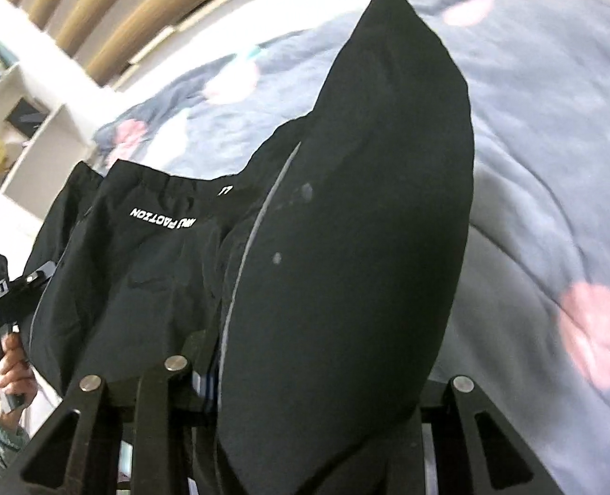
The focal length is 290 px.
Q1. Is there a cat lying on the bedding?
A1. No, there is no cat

Q2. How far back from the lens is the black fabric trousers at pixel [351, 219]?
A2. 73 mm.

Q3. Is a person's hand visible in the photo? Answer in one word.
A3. Yes

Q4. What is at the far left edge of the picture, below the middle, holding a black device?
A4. A person's hand

